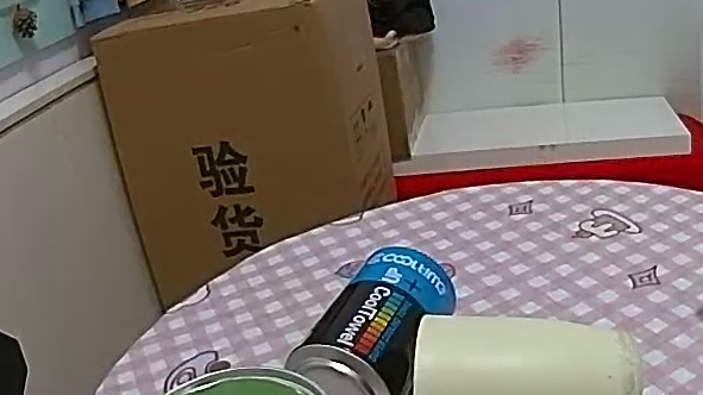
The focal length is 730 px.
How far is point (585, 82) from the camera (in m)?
1.876
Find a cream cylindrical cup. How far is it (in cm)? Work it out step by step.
Pixel: (501, 392)
Opposite edges: (414, 393), (640, 393)
Size in the image = 640 - 414 = 226 px
Actual size: about 10.5 cm
Distance = focal length * actual size / size in the image = 730 * 10.5 / 226 = 33.9 cm
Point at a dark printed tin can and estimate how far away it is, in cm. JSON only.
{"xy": [356, 355], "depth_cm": 36.6}
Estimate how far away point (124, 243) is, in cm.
130.3
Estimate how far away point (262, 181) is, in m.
1.259
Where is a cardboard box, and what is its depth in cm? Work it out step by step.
Pixel: (401, 54)
Opposite edges: (403, 36), (407, 160)
Size in the image = sqrt((407 - 403)^2 + (160 - 36)^2) = 124 px
Actual size: about 30.5 cm
Distance = focal length * actual size / size in the image = 730 * 30.5 / 124 = 179.6 cm
